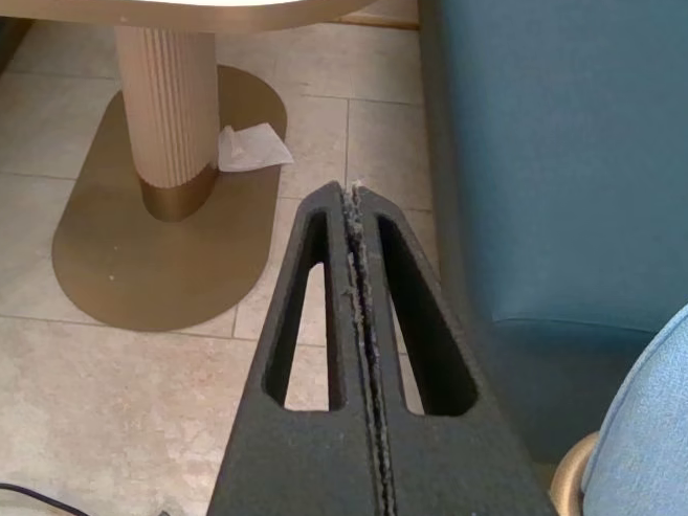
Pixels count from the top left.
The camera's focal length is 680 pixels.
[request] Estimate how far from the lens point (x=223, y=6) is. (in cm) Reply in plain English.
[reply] In this image, the depth of point (x=223, y=6) is roughly 42.9 centimeters.
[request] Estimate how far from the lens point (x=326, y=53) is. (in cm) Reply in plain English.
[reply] In this image, the depth of point (x=326, y=53) is roughly 156.8 centimeters.
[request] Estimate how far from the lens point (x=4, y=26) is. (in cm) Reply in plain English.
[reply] In this image, the depth of point (x=4, y=26) is roughly 140.3 centimeters.
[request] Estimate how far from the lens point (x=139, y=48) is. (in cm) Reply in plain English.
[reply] In this image, the depth of point (x=139, y=48) is roughly 96.4 centimeters.
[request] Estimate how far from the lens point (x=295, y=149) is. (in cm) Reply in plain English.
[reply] In this image, the depth of point (x=295, y=149) is roughly 136.2 centimeters.
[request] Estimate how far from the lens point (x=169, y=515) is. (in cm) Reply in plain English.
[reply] In this image, the depth of point (x=169, y=515) is roughly 82.8 centimeters.
